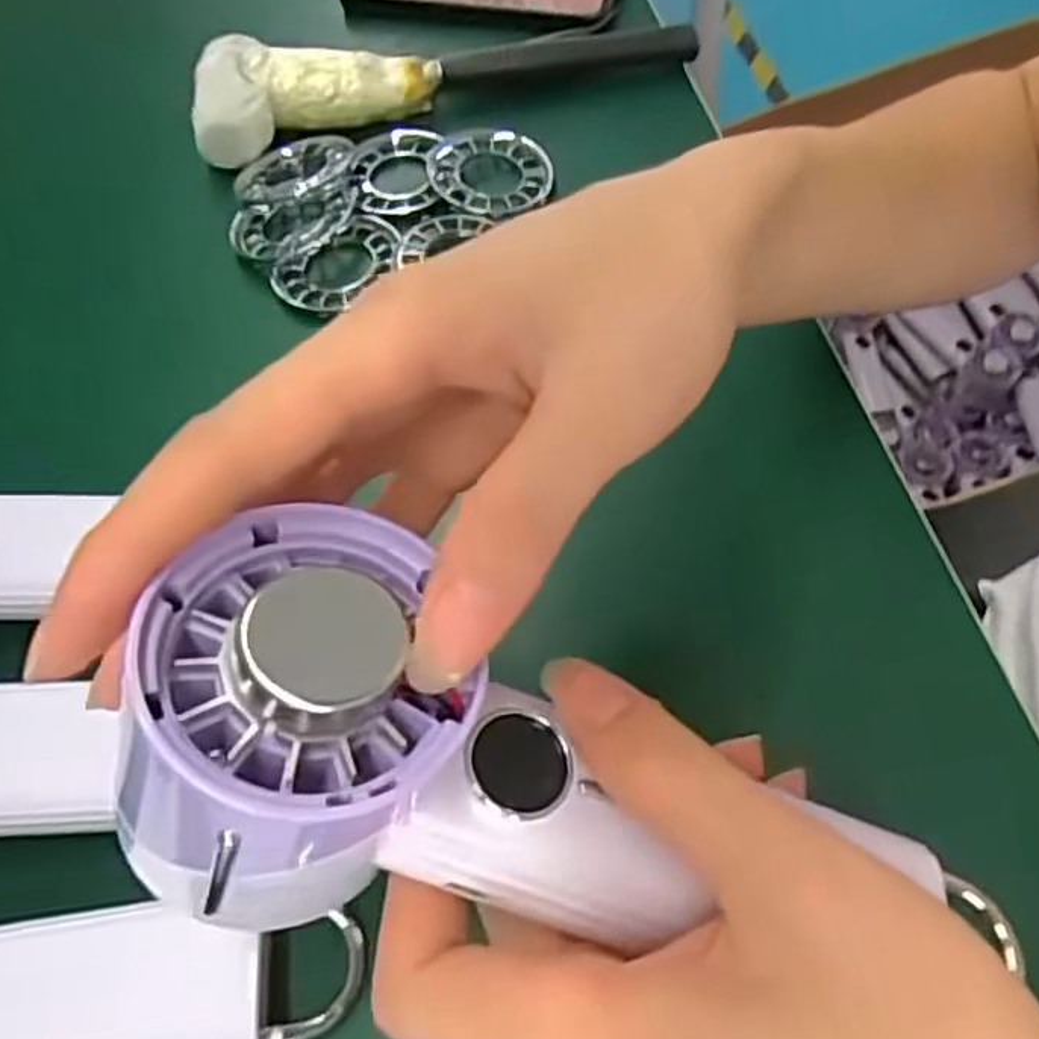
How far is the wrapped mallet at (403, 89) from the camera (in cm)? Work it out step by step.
Edge pixels: (195, 67), (696, 55)
Actual size ≈ 24.7 cm
Size in the image = sqrt((696 - 195)^2 + (67 - 55)^2) = 501 px
Focal length ≈ 890 px
Distance = focal length * actual size / size in the image = 890 * 24.7 / 501 = 43.9 cm
